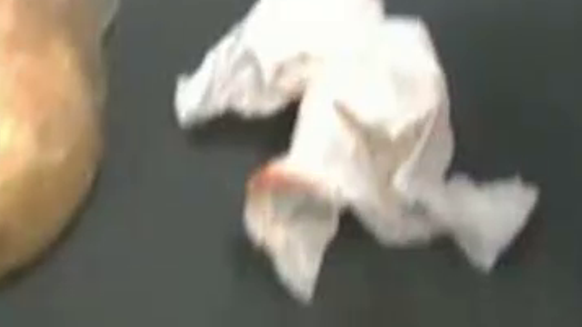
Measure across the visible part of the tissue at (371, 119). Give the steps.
Actual size: about 6.1 cm
Opposite edges: (245, 205), (442, 72)
Apparent size = sqrt((442 - 245)^2 + (205 - 72)^2) = 238 px
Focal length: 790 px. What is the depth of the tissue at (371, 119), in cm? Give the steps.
Distance = focal length * actual size / apparent size = 790 * 6.1 / 238 = 20.2 cm
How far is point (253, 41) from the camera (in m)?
0.232
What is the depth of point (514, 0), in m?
0.298
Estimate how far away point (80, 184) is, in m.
0.220
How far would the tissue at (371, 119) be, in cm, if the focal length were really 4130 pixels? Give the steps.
Distance = focal length * actual size / apparent size = 4130 * 6.1 / 238 = 105.9 cm
